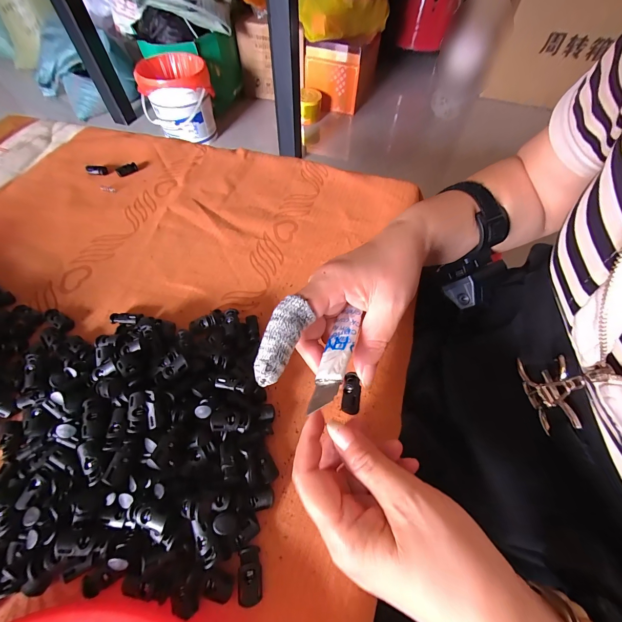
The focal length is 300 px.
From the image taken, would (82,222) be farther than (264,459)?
Yes

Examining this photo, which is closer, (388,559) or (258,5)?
(388,559)

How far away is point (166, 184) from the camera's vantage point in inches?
15.36

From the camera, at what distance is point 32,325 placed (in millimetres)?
272

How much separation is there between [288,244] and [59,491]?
276mm

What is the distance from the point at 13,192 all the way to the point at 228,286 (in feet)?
1.087

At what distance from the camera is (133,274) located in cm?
31.1

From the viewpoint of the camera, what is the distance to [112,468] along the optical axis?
0.607 feet

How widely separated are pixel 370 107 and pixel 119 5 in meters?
1.237

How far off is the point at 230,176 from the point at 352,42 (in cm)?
153.8

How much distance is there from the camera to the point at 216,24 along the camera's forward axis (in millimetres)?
1183

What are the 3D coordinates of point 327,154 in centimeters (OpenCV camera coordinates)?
(9.5, -89.2, 168.1)

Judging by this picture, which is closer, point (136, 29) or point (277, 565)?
point (277, 565)

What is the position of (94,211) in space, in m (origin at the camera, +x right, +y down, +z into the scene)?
(-0.267, -0.122, 0.363)

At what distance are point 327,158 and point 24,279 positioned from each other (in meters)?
1.689

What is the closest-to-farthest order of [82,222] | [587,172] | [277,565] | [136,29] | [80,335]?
[277,565] < [587,172] < [80,335] < [82,222] < [136,29]

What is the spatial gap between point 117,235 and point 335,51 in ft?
5.303

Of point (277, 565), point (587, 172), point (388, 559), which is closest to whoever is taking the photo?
point (388, 559)

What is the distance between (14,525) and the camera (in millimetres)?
183

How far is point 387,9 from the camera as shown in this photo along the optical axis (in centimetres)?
143.5

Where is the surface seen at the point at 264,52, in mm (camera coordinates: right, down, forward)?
(-218, -1216, 1386)

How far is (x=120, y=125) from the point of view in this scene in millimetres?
1349

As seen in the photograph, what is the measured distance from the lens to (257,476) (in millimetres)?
204
